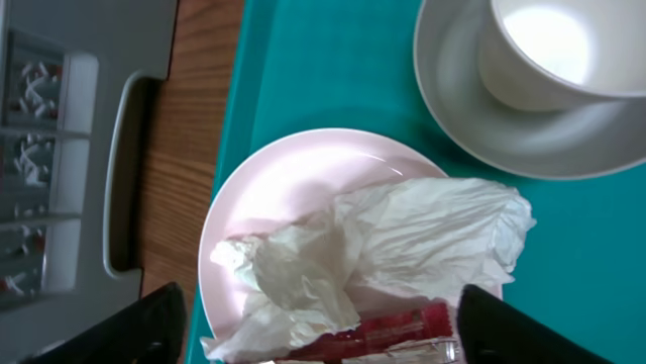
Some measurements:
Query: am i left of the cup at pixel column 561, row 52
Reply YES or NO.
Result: YES.
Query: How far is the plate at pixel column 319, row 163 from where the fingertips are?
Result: ~11.9 cm.
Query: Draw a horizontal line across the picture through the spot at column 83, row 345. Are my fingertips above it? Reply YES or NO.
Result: YES.
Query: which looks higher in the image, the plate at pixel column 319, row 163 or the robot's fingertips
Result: The plate at pixel column 319, row 163.
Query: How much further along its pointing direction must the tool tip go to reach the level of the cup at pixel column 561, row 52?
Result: ~11.9 cm.
